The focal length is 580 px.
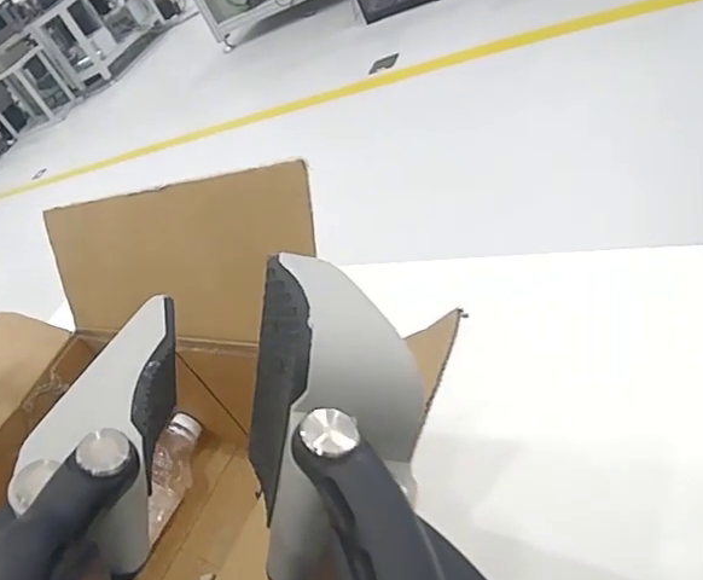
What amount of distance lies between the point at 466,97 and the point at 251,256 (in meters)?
1.86

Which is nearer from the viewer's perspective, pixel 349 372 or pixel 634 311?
pixel 349 372

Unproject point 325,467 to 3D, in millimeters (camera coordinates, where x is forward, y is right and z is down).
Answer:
(84, -4, 26)

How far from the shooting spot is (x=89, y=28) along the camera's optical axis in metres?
4.73

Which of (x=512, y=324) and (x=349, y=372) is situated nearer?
(x=349, y=372)

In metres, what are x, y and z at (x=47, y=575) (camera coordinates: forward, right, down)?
(0.064, -0.037, 0.035)

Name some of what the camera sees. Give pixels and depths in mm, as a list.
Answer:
- bottle (178, 447): 538 mm
- box (182, 238): 392 mm

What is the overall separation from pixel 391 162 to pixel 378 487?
76.96 inches

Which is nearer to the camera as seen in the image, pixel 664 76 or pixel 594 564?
pixel 594 564

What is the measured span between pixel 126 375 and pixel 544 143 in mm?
1777

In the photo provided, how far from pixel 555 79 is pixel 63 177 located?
9.605 ft

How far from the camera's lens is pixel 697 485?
38.9 cm

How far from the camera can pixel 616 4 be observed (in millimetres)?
2092

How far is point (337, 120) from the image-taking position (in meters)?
2.36

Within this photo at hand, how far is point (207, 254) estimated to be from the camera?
387 mm

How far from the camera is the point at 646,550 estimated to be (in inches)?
14.67

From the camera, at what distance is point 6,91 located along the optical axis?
4.86 metres

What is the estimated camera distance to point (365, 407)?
0.330 feet
